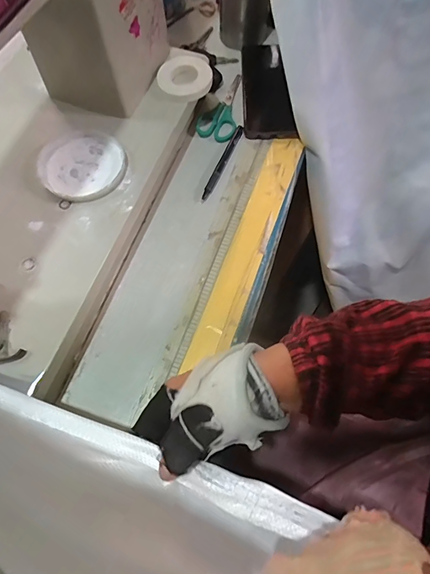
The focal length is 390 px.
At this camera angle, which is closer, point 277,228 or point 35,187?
point 35,187

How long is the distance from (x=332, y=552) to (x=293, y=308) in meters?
1.141

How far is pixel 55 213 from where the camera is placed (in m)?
0.408

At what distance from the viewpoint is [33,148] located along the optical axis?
443 mm

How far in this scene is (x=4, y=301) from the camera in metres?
0.369

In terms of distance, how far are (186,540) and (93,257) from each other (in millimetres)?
263

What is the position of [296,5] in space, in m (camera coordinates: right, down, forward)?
(0.088, -0.301, 0.417)

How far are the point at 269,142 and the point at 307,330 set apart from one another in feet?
1.060

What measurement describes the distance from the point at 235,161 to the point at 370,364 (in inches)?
12.76

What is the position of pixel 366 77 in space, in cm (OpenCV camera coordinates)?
(19.1, -26.4, 48.8)

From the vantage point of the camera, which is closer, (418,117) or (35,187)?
(35,187)

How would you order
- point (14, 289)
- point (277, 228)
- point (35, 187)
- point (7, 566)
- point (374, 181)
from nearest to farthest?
1. point (7, 566)
2. point (14, 289)
3. point (35, 187)
4. point (277, 228)
5. point (374, 181)

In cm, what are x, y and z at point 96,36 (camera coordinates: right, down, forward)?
(-11.2, -23.6, 36.8)

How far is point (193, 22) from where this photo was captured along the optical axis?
0.616 m

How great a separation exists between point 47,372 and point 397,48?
0.543 metres

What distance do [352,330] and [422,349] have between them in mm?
49

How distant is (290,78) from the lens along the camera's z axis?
45.4 cm

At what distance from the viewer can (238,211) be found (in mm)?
474

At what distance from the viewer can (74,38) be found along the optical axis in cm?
37.0

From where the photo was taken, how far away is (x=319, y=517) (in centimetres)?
26.0

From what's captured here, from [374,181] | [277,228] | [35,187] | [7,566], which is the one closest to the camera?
[7,566]

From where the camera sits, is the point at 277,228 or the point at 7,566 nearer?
the point at 7,566

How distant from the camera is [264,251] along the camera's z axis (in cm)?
44.8
